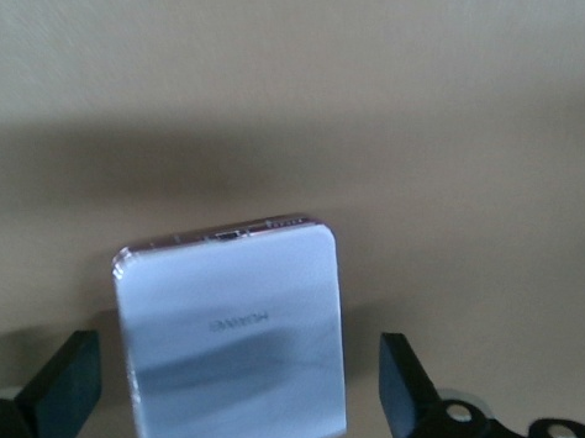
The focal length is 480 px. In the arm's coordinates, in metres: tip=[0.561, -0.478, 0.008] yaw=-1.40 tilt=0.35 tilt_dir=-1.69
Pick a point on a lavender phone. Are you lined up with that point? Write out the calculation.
Lavender phone: pixel (231, 338)
Spot straight below the gripper: (240, 344)
Offset right in the picture ≈ -0.006 m
Offset up in the picture ≈ 0.011 m
Picture right, in the arm's axes = (cos(yaw), sin(yaw)) = (cos(-1.40), sin(-1.40)) = (0.170, -0.985)
Picture up, in the arm's axes = (-sin(yaw), cos(yaw)) = (0.985, 0.170)
Move = offset right · picture right + offset up · picture up = -0.006 · (0.170, -0.985) + 0.011 · (0.985, 0.170) = (0.010, 0.008) m
Target = tip + move = (0.561, -0.478) + (0.010, 0.008) = (0.571, -0.470) m
Length of the move = √(0.010² + 0.008²) = 0.013 m
Lined up (within 0.02 m)? 0.013 < 0.02, so yes
